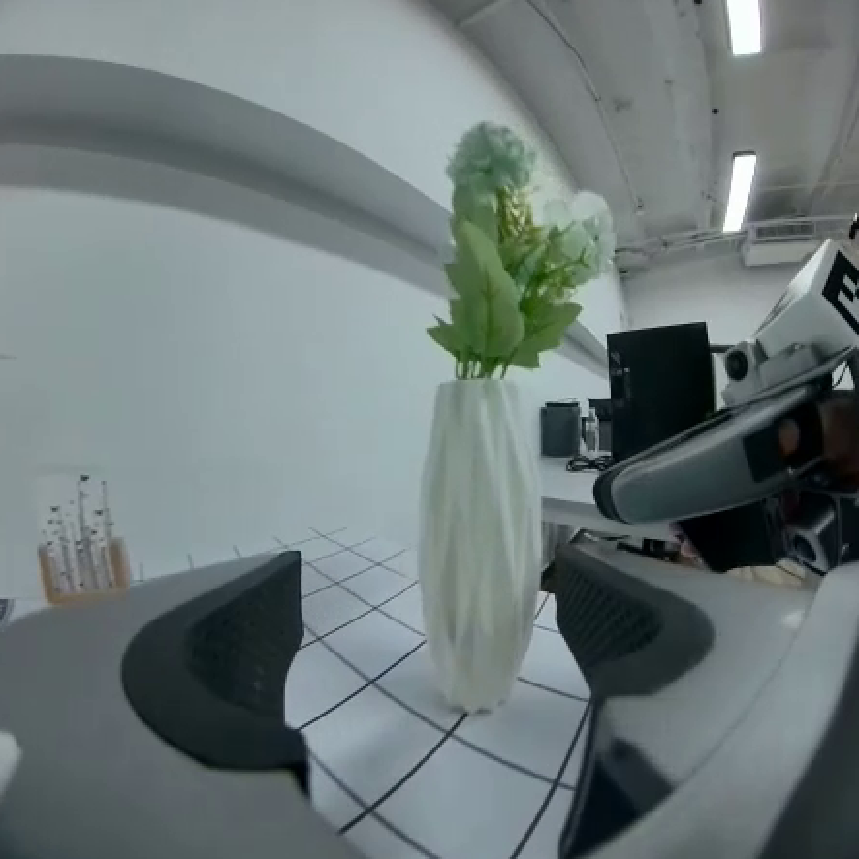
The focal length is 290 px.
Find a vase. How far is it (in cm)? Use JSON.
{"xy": [481, 476], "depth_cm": 13.6}
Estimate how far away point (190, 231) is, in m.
0.377
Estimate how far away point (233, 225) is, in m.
0.433
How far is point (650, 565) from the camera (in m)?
0.048
